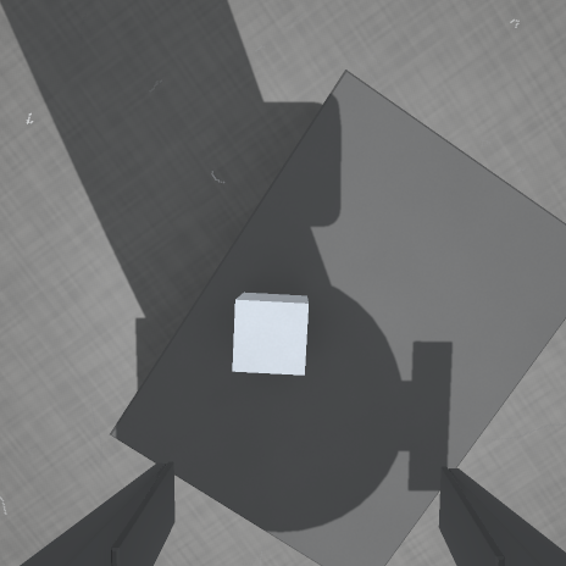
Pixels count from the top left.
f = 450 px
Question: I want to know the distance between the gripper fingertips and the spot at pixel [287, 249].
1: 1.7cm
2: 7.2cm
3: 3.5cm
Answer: 2: 7.2cm

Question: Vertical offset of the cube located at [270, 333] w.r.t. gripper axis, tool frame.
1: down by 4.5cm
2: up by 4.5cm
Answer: 2: up by 4.5cm

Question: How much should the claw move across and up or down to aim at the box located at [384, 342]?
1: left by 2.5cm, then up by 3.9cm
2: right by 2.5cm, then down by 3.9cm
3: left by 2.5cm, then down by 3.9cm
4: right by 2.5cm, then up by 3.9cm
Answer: 4: right by 2.5cm, then up by 3.9cm

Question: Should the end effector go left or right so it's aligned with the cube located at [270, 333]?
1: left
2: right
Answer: 1: left

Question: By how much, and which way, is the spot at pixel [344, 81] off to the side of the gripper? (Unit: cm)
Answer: Right by 1.1cm.

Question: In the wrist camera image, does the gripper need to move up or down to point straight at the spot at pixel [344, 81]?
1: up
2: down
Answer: 1: up

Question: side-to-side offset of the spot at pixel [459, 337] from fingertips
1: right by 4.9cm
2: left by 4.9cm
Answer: 1: right by 4.9cm

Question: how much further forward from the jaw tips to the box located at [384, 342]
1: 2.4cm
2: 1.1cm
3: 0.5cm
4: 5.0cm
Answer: 1: 2.4cm

